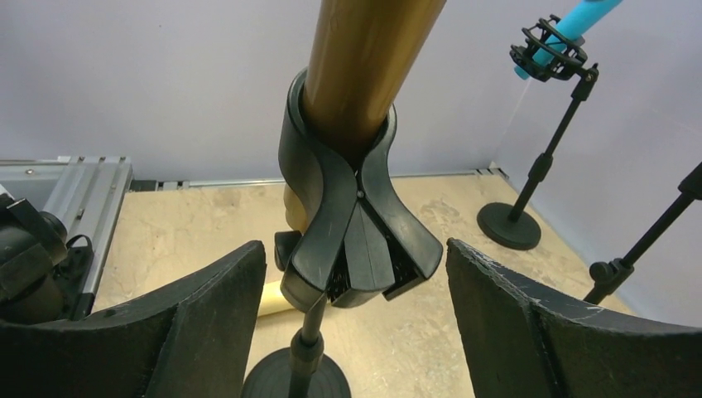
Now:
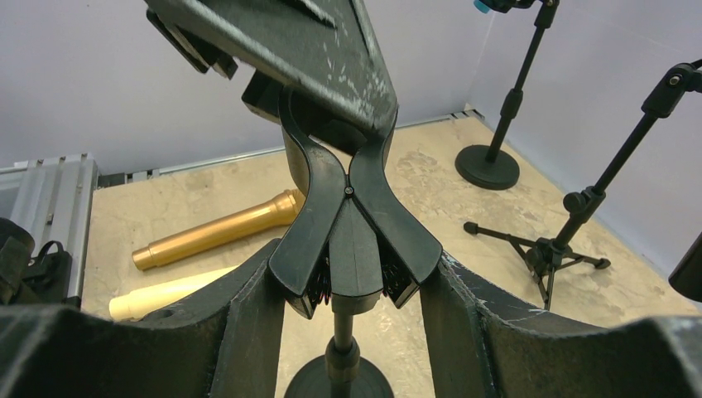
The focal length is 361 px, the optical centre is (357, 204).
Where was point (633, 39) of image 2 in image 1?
[666, 122]
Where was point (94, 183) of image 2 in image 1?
[127, 186]
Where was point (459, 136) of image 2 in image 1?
[482, 192]
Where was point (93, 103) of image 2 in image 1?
[143, 111]
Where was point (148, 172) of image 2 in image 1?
[179, 183]
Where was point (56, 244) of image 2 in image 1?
[85, 238]
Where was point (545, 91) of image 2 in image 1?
[573, 160]
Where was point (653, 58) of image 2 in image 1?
[686, 142]
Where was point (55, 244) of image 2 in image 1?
[83, 238]
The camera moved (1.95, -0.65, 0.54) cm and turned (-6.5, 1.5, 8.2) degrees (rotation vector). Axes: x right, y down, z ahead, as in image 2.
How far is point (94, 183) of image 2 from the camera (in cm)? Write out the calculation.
Match in image 1: (127, 186)
Lens distortion: small
With the camera's turn undone = (127, 186) rotated by (6.5, -1.5, -8.2) degrees = (109, 179)
Parallax in x = 109 - 94 = 15 px
Pixels from centre = 109 - 357 = -248 px
Depth = (focal length * move right - pixels from centre * move ahead) / parallax = (361 * 1.95 - (-248) * 0.54) / 15 = (703.95 - (-133.92)) / 15 = 837.87 / 15 = 55.9 cm
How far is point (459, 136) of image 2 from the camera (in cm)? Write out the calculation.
Match in image 1: (482, 192)
Lens distortion: small
With the camera's turn undone = (482, 192) rotated by (6.5, -1.5, -8.2) degrees = (467, 134)
Parallax in x = 467 - 459 = 8 px, too small to triangulate
Estimated depth ~ 70.0 cm
